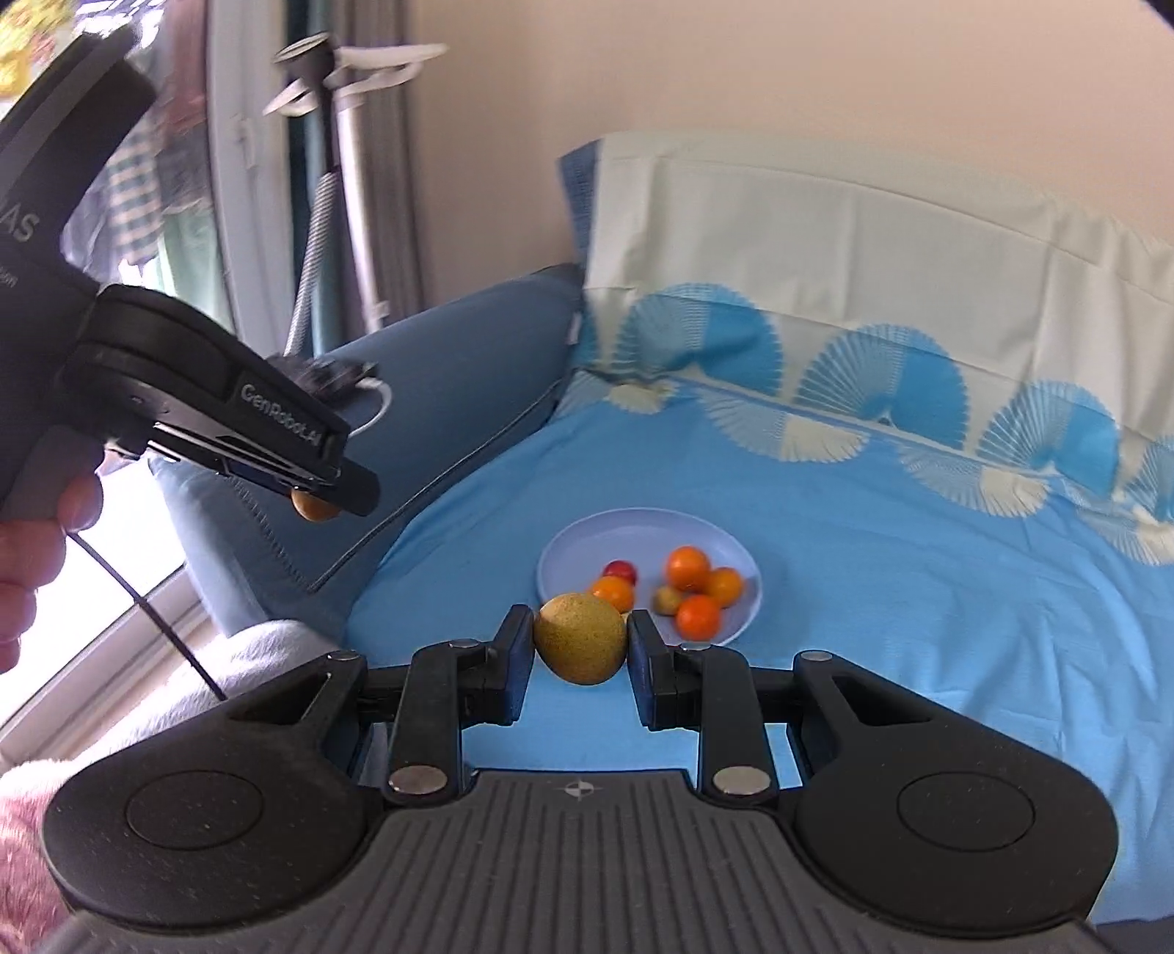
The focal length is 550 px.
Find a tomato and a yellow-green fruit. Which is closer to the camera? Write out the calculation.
Tomato: at (698, 617), depth ≈ 42.7 cm
Yellow-green fruit: at (580, 637), depth ≈ 12.5 cm
Comparison: 12.5 < 42.7
Closer: yellow-green fruit
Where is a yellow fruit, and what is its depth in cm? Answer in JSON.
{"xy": [666, 601], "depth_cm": 45.1}
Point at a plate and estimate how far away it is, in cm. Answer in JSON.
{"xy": [637, 534], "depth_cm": 54.0}
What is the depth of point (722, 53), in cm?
67.6
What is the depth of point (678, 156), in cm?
69.6
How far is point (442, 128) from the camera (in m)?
0.957
